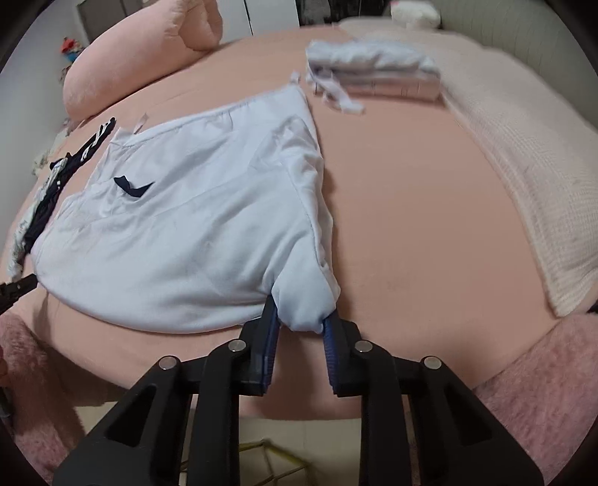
deeper of the point at x=376, y=182 and the point at x=142, y=110 = The point at x=142, y=110.
camera range to the point at x=343, y=179 = 18.0 cm.
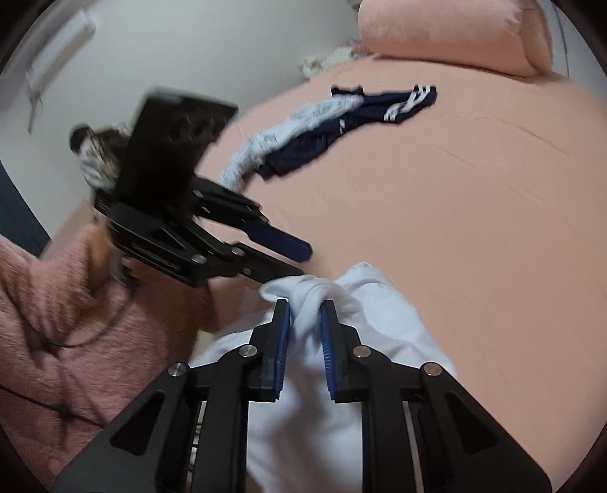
deeper of the point at x=164, y=157 and the point at x=378, y=154 = The point at x=378, y=154.
camera range to the point at x=277, y=49 = 153.1 cm.
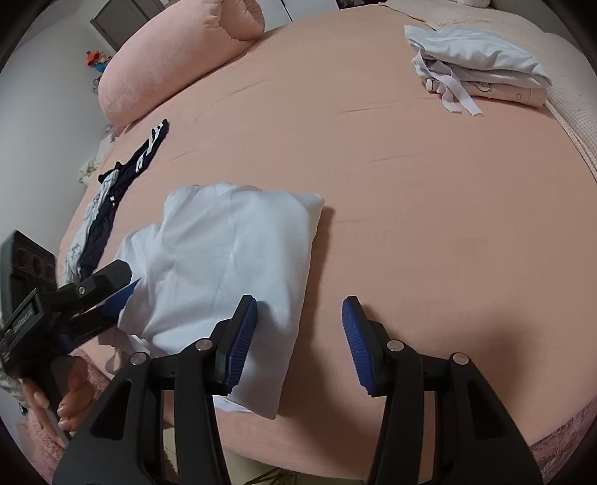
deeper of the point at x=205, y=104 and the point at x=160, y=204 = The point at x=205, y=104.
camera range to the point at x=471, y=113 = 16.3 cm.
